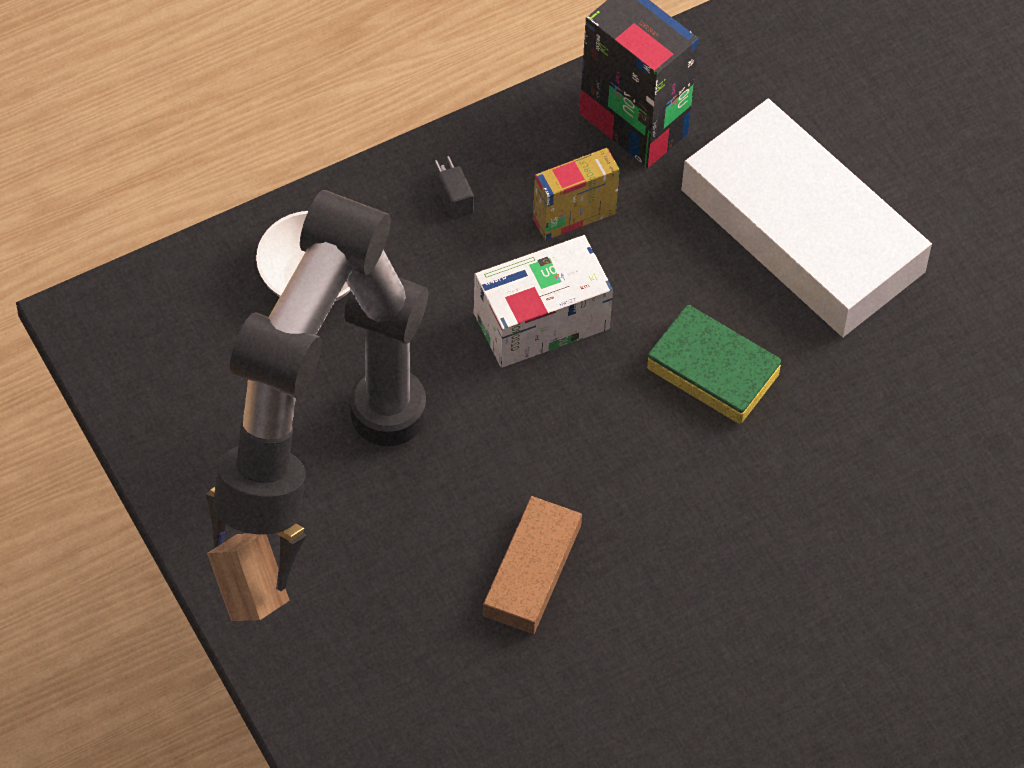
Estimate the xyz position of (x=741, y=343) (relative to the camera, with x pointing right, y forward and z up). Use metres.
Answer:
(0.215, 3.320, 0.038)

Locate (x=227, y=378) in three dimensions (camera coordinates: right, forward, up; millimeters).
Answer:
(-267, 3319, 5)

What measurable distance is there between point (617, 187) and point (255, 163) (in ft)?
4.068

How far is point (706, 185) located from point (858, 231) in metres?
0.153

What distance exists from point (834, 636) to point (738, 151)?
0.501 meters

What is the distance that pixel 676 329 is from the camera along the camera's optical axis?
3326mm

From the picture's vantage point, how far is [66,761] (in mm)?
4110

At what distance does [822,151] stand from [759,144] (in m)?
0.061

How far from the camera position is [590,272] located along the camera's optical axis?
3303mm

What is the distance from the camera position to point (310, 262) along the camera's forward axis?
9.448 feet

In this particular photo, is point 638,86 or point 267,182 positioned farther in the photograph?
point 267,182

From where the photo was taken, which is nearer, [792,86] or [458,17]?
[792,86]

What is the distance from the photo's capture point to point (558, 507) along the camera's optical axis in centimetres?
322.9

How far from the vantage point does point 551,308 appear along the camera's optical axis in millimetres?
3282

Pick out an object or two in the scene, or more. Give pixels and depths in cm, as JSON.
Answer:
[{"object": "box", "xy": [532, 565], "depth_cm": 319.8}]

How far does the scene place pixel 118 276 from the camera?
337.4cm

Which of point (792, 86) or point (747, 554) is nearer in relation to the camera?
point (747, 554)

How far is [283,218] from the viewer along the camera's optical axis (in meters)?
3.371
